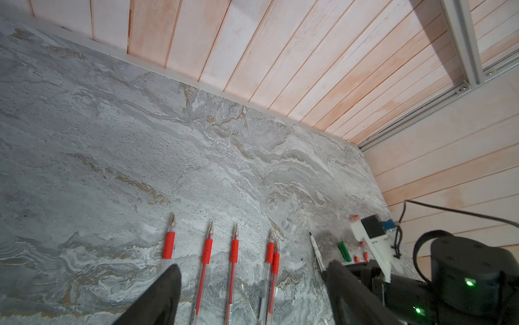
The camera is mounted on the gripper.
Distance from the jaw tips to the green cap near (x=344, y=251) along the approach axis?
22.4 centimeters
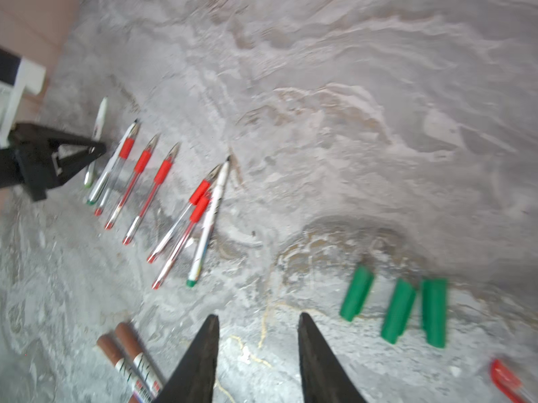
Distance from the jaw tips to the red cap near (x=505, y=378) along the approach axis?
1.6 centimeters
